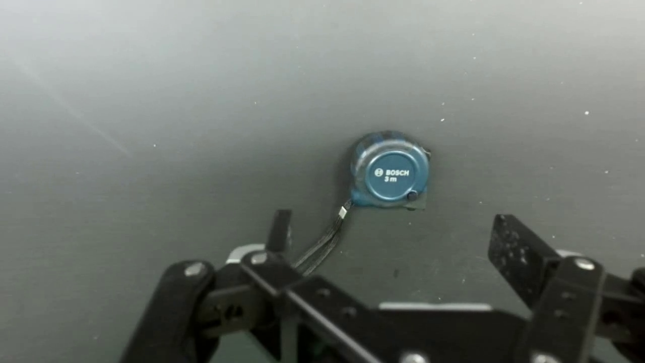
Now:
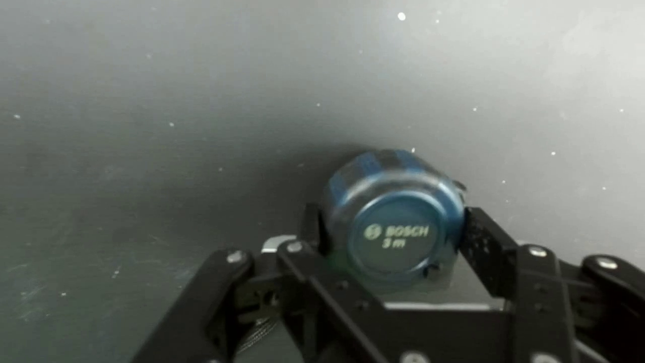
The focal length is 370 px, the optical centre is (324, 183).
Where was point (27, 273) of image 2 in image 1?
[420, 289]
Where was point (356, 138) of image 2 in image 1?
[573, 174]
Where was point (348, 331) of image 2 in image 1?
on the gripper
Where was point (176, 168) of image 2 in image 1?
[485, 218]
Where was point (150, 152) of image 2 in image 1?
[472, 215]
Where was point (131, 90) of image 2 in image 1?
[459, 190]
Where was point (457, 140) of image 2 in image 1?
[629, 156]
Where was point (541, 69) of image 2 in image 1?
out of view
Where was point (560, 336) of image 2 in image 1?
on the gripper
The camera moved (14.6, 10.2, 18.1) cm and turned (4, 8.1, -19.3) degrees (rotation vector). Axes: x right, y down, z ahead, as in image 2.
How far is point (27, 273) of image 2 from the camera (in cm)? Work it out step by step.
In image 1: (420, 289)
Lens distortion: small
With the camera's turn undone = (420, 289) rotated by (-4, -8.1, 19.3) degrees = (324, 332)
Parallax in x = 324 − 27 = 297 px
Pixels from centre = 324 − 324 = 0 px
Depth = (focal length × move right − pixels from centre × move ahead) ÷ parallax = (370 × 14.6 − 0 × 18.1) ÷ 297 = (5402 − 0) ÷ 297 = 5402 ÷ 297 = 18.2 cm
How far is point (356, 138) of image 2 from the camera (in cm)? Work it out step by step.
In image 1: (573, 174)
Lens distortion: small
With the camera's turn undone = (573, 174) rotated by (-4, -8.1, 19.3) degrees = (492, 268)
Parallax in x = 492 − 356 = 136 px
Pixels from centre = 492 − 324 = 168 px
Depth = (focal length × move right − pixels from centre × move ahead) ÷ parallax = (370 × 14.6 − 168 × 18.1) ÷ 136 = (5402 − 3040.8) ÷ 136 = 2361.2 ÷ 136 = 17.4 cm
